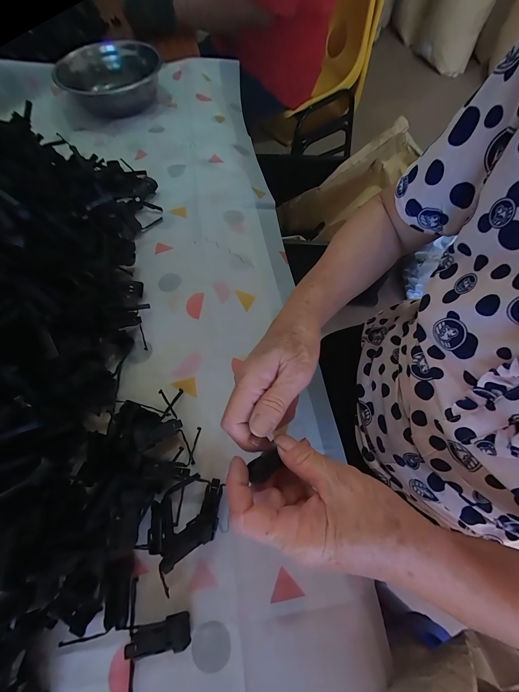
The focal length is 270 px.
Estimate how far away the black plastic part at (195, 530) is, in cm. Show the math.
Endpoints: (217, 479), (167, 597)
True size ≈ 11.5 cm
Apparent size = √((217 - 167)² + (597 - 479)²) = 128 px
Depth = focal length · true size / apparent size = 270 · 11.5 / 128 = 24.3 cm
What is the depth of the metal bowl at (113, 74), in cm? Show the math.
Endpoints: (53, 79), (158, 79)
True size ≈ 22.6 cm
Apparent size = 158 - 53 = 105 px
Depth = focal length · true size / apparent size = 270 · 22.6 / 105 = 58.1 cm
